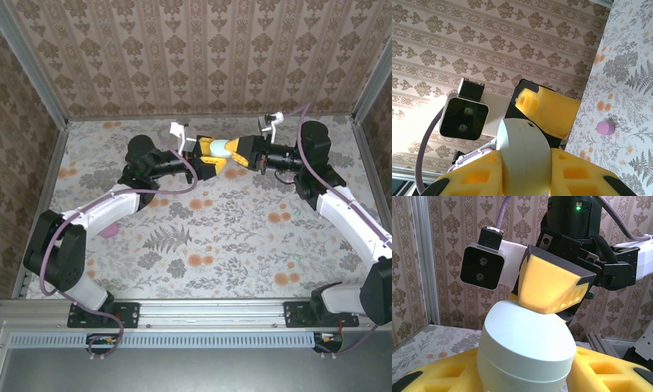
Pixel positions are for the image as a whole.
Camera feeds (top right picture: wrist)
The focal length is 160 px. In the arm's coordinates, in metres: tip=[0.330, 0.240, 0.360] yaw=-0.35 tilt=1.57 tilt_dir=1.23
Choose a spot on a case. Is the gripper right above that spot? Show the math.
Case: at (524, 153)
Where the gripper would land: (525, 158)
Gap right in the image ~ 0.013 m
Gap up in the image ~ -0.009 m (measured in the arm's xy plane; from this camera angle, the point appears above the landing spot)
Image right, in the arm's axes = (cos(yaw), sin(yaw)) = (cos(-0.35), sin(-0.35)) = (0.939, -0.343)
Image up, in the arm's axes = (-sin(yaw), cos(yaw)) = (0.343, 0.939)
Move = gap right * image right + gap up * image up = 0.013 * (0.939, -0.343) + (-0.009) * (0.343, 0.939) = (0.009, -0.013) m
Goal = tip + move = (0.330, 0.240) + (0.009, -0.013) = (0.339, 0.227) m
Length of the move = sqrt(0.009**2 + (-0.013)**2) = 0.016 m
Lined up (within 0.02 m)? 0.016 < 0.02, so yes
